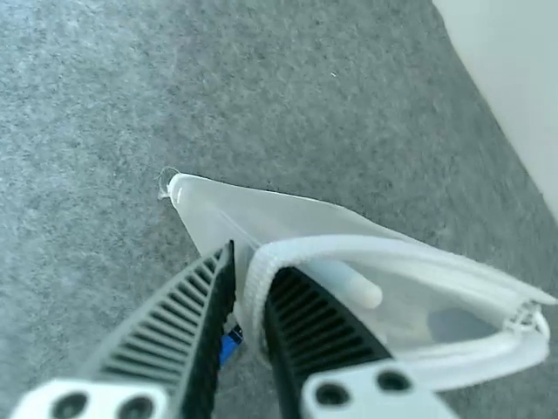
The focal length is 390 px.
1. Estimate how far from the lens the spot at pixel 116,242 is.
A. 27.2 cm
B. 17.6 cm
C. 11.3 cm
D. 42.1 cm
A
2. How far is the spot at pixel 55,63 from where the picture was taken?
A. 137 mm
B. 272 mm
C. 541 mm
B
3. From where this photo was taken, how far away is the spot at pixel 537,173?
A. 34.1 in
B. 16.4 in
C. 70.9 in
B
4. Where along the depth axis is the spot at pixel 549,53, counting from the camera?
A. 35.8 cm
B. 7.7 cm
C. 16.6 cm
A
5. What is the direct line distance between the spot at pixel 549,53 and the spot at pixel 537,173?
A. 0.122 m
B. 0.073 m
A
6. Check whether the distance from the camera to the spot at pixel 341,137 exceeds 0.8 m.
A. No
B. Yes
A
